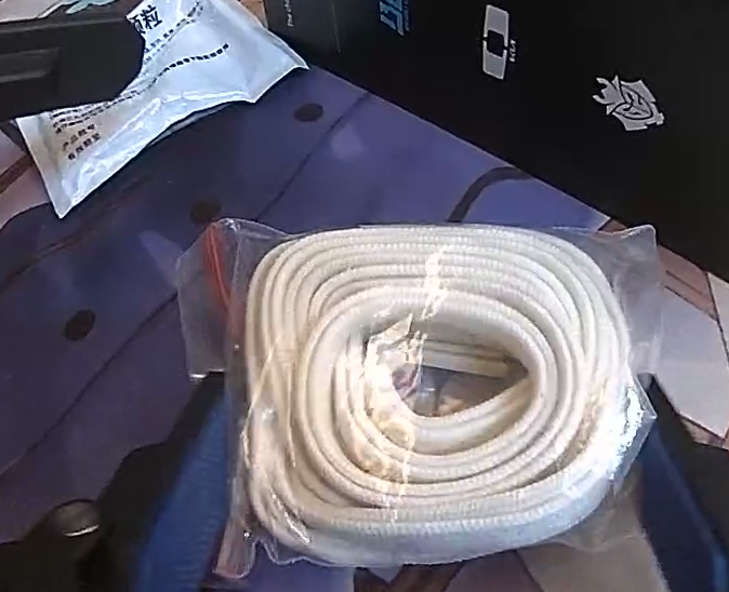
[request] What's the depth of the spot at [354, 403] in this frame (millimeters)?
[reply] It's 103 mm away.
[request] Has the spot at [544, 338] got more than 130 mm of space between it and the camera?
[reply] no
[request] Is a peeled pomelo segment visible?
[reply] no
